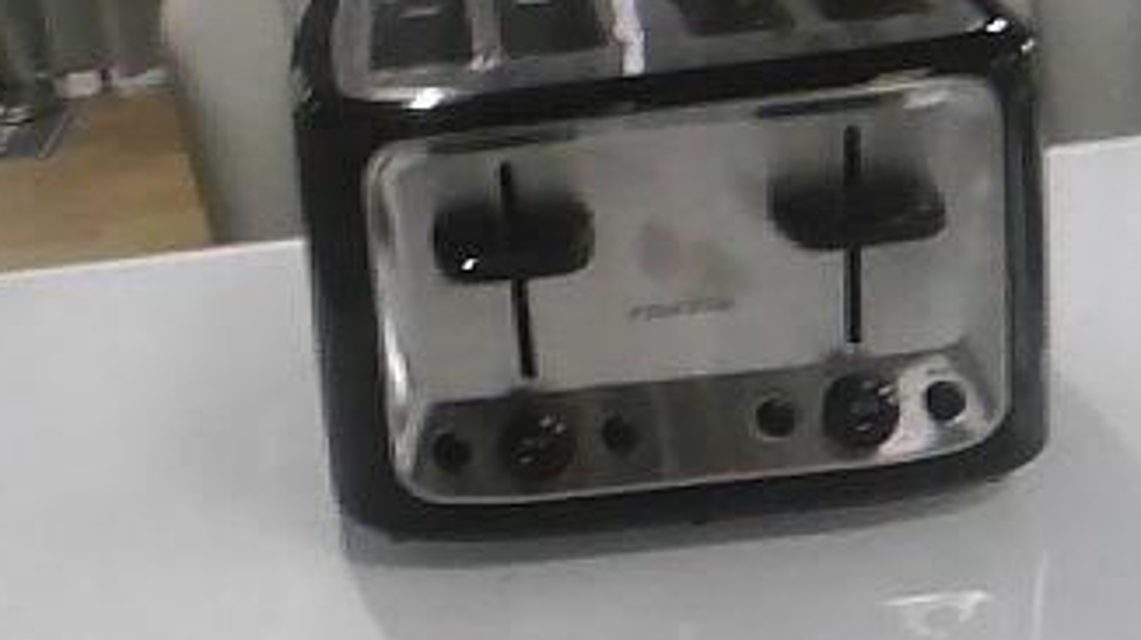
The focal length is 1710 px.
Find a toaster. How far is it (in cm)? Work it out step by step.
Pixel: (673, 208)
Edge pixels: (308, 259), (1036, 186)
Apparent size = sqrt((1036 - 308)**2 + (259 - 186)**2) = 732 px
Real size ~ 24.5 cm
Distance = focal length * real size / apparent size = 1710 * 24.5 / 732 = 57.2 cm
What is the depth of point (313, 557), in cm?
64.6
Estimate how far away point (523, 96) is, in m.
0.56
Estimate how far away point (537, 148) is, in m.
0.56
